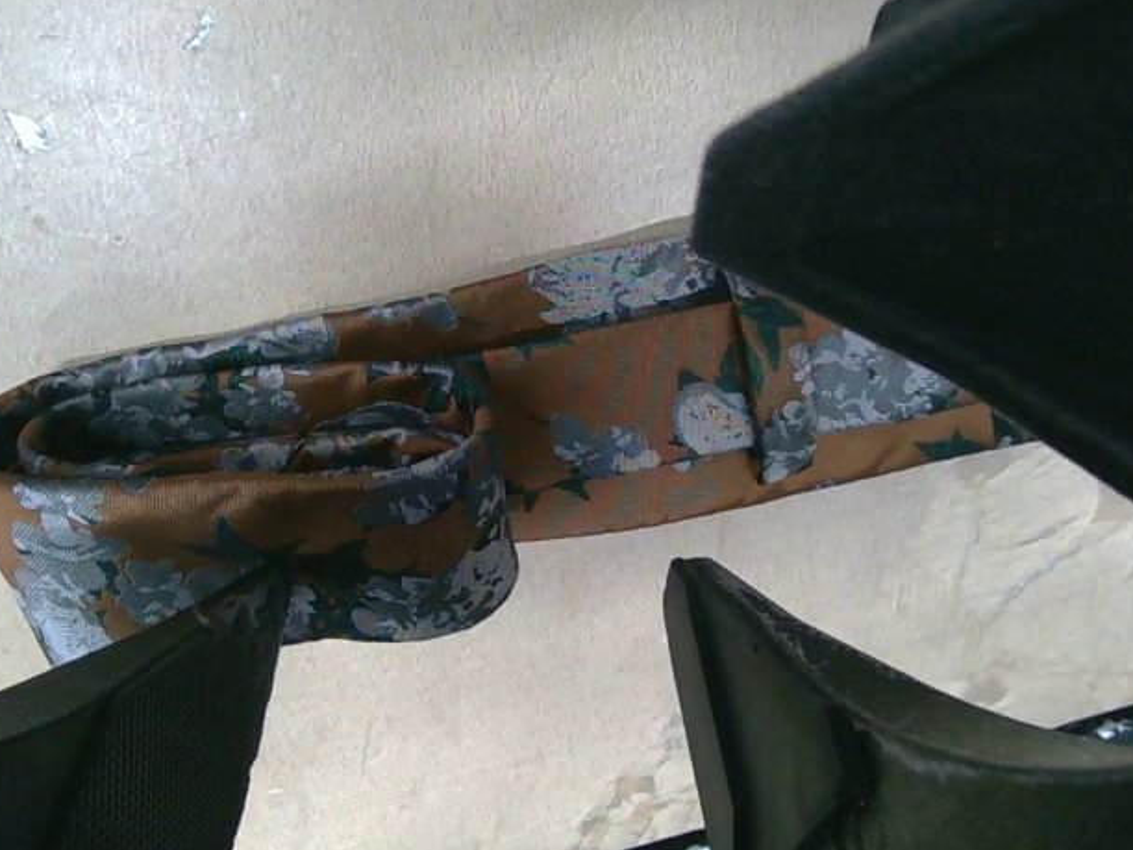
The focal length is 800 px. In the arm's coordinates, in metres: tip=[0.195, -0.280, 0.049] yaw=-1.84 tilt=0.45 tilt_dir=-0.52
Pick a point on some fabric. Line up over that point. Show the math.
Fabric: at (598, 393)
Going straight down, the gripper lands at: (490, 577)
Error right in the picture: about 0.024 m
Error up in the picture: about 0.027 m
Picture right, in the arm's axes = (cos(yaw), sin(yaw)) = (cos(-1.84), sin(-1.84)) = (-0.266, -0.964)
Picture up, in the arm's axes = (-sin(yaw), cos(yaw)) = (0.964, -0.266)
Move = error right * picture right + error up * picture up = 0.024 * (-0.266, -0.964) + 0.027 * (0.964, -0.266) = (0.020, -0.030) m
Target = tip + move = (0.195, -0.280) + (0.020, -0.030) = (0.215, -0.310) m
Length of the move = sqrt(0.020^2 + (-0.030)^2) = 0.036 m
Already lined up (within 0.02 m)? 0.036 >= 0.02, so no
